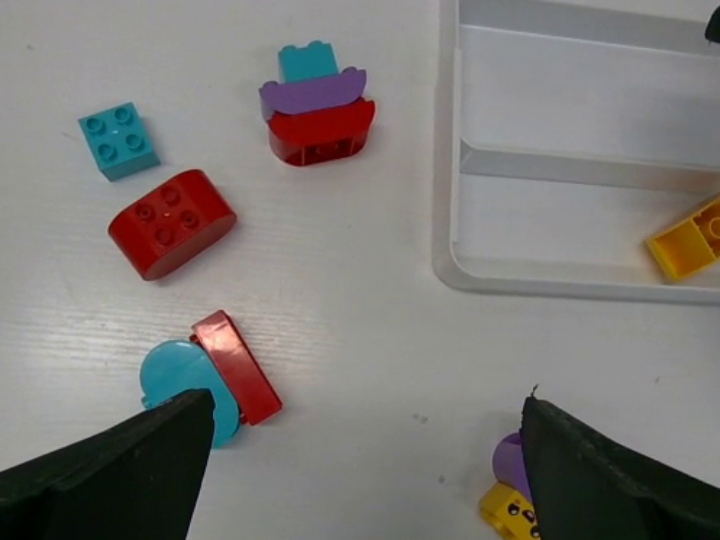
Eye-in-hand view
Compared with the yellow brick located at (700, 235), is the teal square on the right or the left in the picture?
A. right B. left
Answer:
B
Is the teal square narrow enough for the fingers, given they open to 1.4 centimeters?
A. No B. Yes
Answer:
A
Relative to the photo, should the teal square be pushed down or up so it arrives at the yellow brick located at (700, 235)?
A. up B. down
Answer:
B
